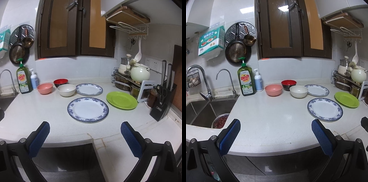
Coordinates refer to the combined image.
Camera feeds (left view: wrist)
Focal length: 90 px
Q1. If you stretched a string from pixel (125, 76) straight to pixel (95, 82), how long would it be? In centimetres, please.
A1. Around 28.9 cm.

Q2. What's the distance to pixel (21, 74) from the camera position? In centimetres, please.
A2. Around 50.1 cm.

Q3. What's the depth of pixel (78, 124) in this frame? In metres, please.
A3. Around 0.360 m.

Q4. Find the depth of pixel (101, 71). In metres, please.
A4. Around 0.819 m.

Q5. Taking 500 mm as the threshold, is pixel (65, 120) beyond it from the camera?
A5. Nope.

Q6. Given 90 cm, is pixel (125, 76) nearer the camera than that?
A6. Yep.

